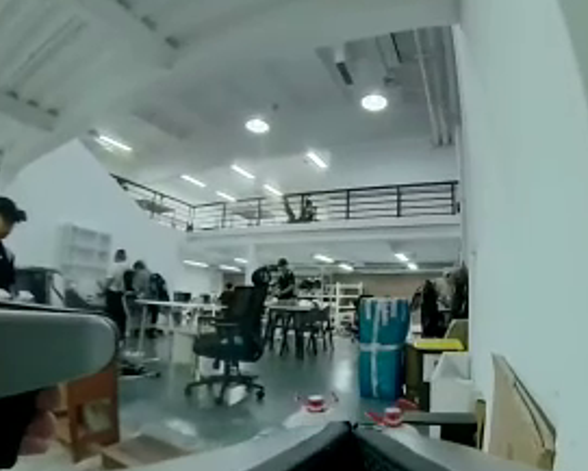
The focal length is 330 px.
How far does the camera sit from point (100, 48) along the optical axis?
222.6 cm

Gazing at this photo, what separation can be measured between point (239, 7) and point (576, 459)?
2493 millimetres

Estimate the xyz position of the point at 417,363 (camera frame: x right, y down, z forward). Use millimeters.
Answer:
(937, 999, 2289)

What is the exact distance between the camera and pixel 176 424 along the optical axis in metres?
2.22

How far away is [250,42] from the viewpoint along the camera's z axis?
200.6 centimetres

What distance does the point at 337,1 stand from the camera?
1.75 meters

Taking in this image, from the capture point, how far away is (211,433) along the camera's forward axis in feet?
6.89

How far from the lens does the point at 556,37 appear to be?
19.1cm

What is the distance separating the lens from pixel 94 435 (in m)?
1.89

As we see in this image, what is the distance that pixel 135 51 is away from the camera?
221.0 cm

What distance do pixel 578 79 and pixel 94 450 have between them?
2681 mm

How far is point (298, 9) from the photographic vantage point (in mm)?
1857

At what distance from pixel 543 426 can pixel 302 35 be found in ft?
7.14

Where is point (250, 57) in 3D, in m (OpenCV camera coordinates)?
(-0.322, -1.201, 2.112)

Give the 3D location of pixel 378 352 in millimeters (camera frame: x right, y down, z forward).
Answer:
(710, 1015, 2636)
